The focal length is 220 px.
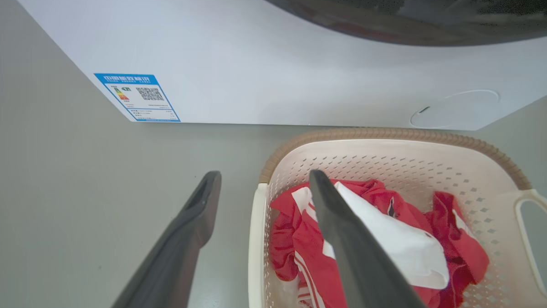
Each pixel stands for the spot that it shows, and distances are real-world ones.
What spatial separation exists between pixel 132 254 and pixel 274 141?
266 mm

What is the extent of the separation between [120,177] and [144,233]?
0.324ft

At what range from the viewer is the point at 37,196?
0.324m

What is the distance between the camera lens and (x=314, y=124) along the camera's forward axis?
0.352 meters

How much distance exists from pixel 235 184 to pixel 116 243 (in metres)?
0.187

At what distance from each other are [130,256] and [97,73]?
24.6cm

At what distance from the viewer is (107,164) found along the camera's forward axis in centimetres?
34.7

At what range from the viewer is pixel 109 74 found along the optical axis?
0.793 feet

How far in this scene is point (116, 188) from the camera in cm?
33.7

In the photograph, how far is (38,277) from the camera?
0.289 m

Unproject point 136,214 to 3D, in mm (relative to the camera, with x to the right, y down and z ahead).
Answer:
(-204, 91, 328)

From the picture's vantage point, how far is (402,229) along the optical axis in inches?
9.62

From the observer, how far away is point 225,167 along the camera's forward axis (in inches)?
14.09

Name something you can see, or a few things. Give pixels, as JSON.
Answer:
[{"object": "basket", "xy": [388, 164]}, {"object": "white washing machine", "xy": [298, 54]}]

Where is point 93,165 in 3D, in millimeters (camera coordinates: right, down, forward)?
(-289, 19, 345)
